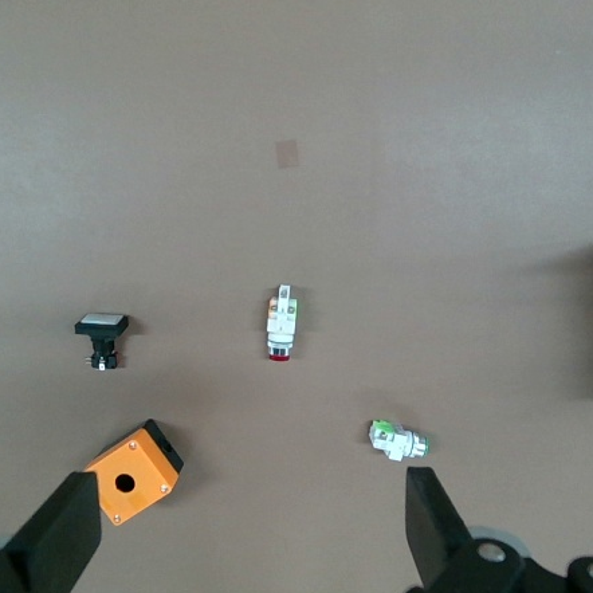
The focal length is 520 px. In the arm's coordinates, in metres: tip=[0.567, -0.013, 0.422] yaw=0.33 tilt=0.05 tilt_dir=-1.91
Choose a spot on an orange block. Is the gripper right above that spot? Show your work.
Orange block: at (137, 472)
Spot straight below the gripper: (292, 290)
Offset right in the picture ≈ -0.167 m
Offset up in the picture ≈ -0.186 m
Picture right, in the arm's axes = (cos(yaw), sin(yaw)) = (cos(0.33), sin(0.33)) = (0.946, 0.324)
Picture up, in the arm's axes = (-sin(yaw), cos(yaw)) = (-0.324, 0.946)
Move = offset right × picture right + offset up × picture up = -0.167 × (0.946, 0.324) + (-0.186) × (-0.324, 0.946) = (-0.098, -0.230) m
Target = tip + move = (0.567, -0.013) + (-0.098, -0.230) = (0.469, -0.243) m
Length of the move = √((-0.098)² + (-0.230)²) = 0.250 m
Lined up (within 0.02 m)? 0.250 ≥ 0.02, so no
